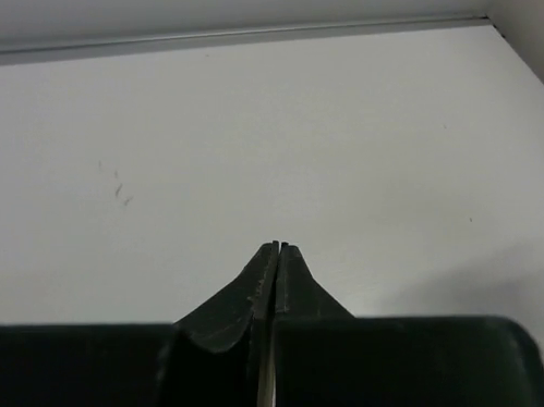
[request] How far does the surface at 107,110 sit from the surface at 511,301?
(A) 140.0 centimeters (B) 87.5 centimeters (C) 54.7 centimeters (D) 224.0 centimeters
[reply] C
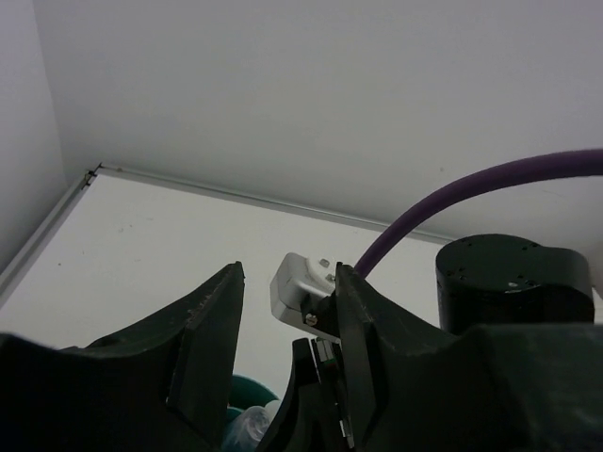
[request] How far does the surface at 2,141 sit from the surface at 276,71?
(A) 11.5 centimeters (B) 22.3 centimeters (C) 43.4 centimeters
[reply] C
